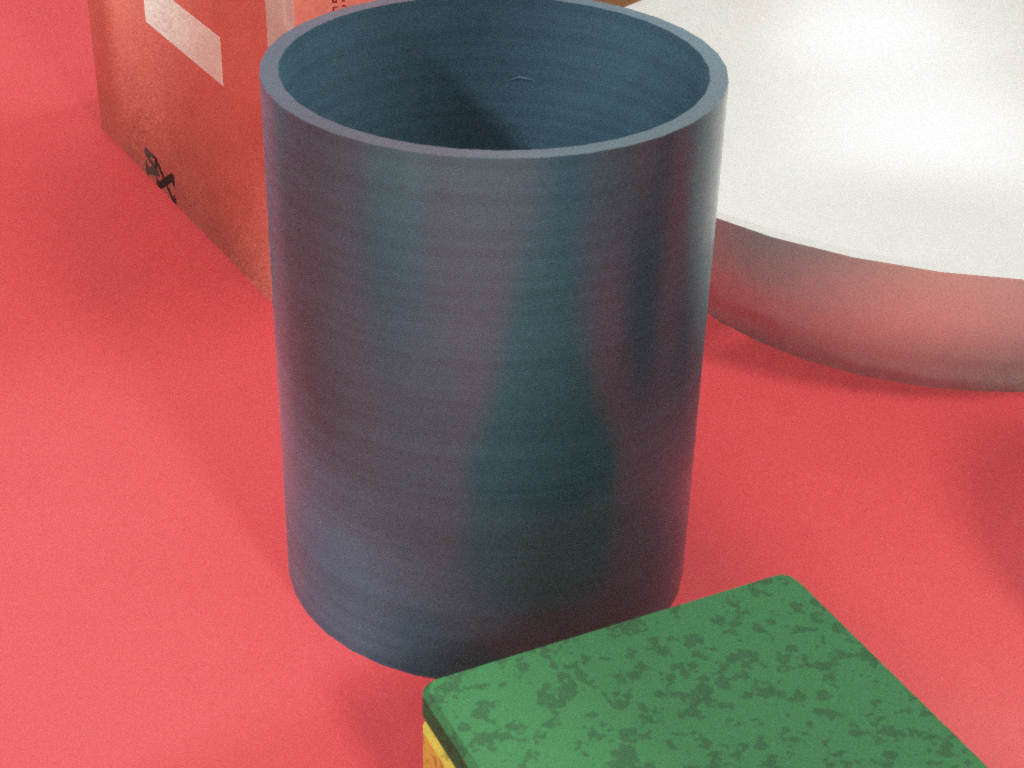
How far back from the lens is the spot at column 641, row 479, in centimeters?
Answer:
28.5
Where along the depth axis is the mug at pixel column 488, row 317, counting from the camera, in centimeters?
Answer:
25.7
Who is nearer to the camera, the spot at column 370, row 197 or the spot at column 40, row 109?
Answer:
spot at column 370, row 197
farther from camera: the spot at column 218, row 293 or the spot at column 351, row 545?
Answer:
spot at column 218, row 293
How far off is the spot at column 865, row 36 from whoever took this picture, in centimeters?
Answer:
48.1
